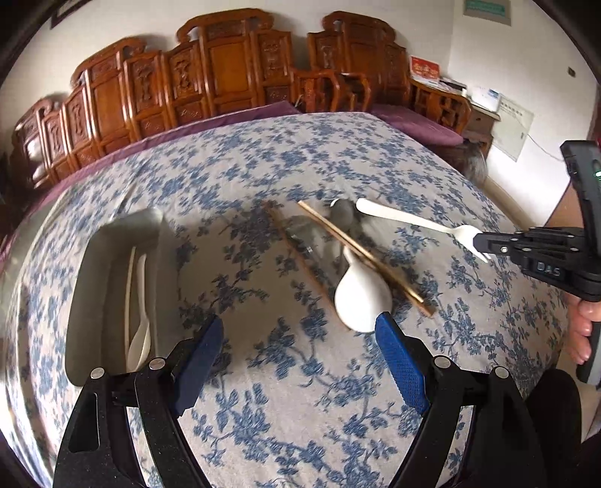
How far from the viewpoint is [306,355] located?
0.188m

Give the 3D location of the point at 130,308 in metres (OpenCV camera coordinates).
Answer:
(-0.194, 0.061, 0.208)

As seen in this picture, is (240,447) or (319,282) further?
(319,282)

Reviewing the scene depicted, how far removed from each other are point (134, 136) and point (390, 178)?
129.8 cm

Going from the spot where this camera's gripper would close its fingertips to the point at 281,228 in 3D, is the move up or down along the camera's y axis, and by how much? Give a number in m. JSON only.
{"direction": "up", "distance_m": 0.069}

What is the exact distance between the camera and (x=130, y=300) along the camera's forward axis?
21.4cm

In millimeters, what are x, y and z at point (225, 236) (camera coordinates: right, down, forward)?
(-93, -24, 280)

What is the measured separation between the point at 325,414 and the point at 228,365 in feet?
0.306

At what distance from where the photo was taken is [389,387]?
0.166m

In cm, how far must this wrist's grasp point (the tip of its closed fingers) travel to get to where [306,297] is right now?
9.6

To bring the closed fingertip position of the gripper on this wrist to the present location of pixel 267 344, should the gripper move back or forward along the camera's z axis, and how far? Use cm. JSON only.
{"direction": "forward", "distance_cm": 6.4}

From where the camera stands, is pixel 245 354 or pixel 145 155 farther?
pixel 145 155

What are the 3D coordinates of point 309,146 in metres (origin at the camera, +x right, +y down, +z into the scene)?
(0.020, -0.229, 0.446)

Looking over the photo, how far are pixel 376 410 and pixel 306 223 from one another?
22.6cm

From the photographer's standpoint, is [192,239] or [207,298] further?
[192,239]

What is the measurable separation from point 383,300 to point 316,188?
21.1 centimetres

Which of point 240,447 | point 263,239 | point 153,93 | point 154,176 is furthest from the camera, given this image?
point 153,93

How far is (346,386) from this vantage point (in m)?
0.169

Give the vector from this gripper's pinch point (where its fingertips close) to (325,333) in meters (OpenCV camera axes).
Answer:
(0.024, 0.036, 0.071)

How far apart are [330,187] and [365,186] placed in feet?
0.189

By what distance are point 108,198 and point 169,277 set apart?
13.69 inches

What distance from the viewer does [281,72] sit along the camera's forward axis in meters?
0.964

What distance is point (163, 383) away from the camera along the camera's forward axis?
6.1 centimetres

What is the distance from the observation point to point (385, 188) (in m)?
0.348

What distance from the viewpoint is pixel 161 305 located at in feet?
0.554

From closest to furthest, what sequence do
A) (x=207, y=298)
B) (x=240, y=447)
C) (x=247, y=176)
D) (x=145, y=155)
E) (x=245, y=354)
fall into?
(x=240, y=447) → (x=245, y=354) → (x=207, y=298) → (x=247, y=176) → (x=145, y=155)

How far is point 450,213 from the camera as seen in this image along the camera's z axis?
12.34 inches
